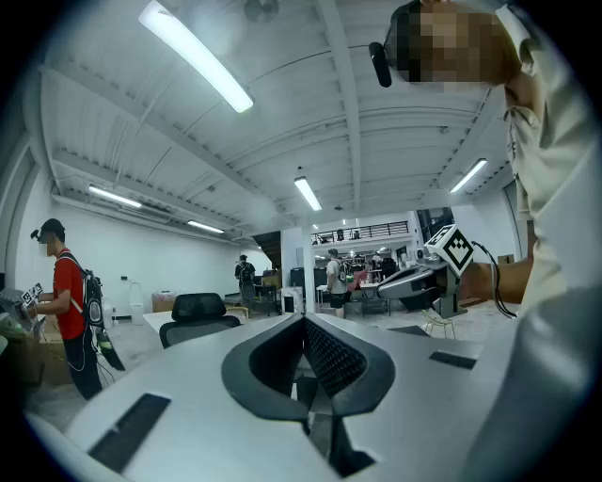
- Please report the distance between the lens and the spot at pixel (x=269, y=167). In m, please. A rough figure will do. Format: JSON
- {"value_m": 2.2}
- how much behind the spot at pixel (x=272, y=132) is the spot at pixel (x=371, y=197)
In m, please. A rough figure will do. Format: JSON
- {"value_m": 1.6}
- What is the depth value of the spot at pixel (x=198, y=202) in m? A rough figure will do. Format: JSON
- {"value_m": 3.0}
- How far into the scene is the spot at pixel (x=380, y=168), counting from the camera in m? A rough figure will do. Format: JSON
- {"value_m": 2.3}
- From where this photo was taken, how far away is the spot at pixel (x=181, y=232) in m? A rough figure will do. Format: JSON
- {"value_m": 3.8}
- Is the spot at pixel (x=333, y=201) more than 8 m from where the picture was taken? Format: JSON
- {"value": false}
